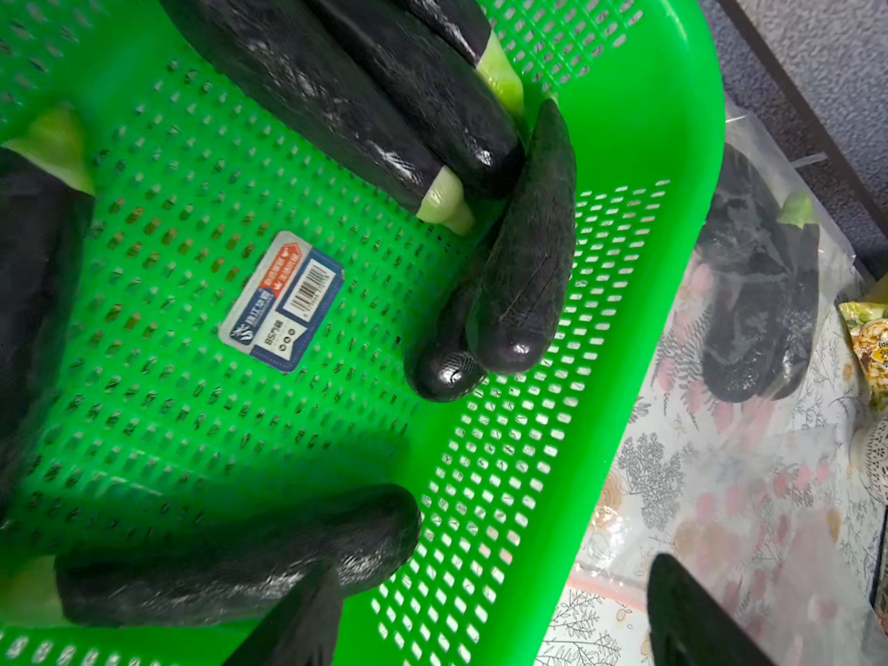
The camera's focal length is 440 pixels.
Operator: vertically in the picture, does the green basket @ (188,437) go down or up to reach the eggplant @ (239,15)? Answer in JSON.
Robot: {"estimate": "up"}
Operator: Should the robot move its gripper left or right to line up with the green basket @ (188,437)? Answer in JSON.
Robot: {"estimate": "left"}
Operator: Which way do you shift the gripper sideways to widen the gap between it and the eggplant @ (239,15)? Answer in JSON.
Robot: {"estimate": "right"}
